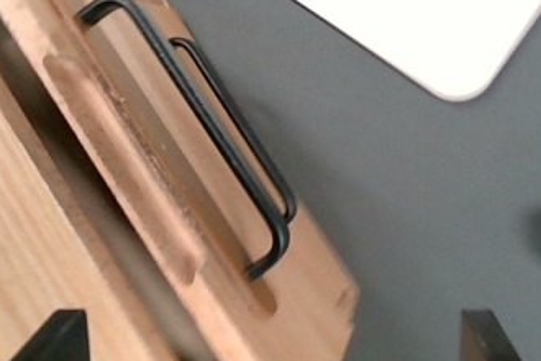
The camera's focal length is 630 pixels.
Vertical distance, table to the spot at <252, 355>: 31 cm
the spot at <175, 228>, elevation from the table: 32 cm
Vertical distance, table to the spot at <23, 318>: 32 cm
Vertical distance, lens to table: 58 cm
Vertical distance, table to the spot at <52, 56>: 32 cm
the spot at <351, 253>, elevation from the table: 0 cm
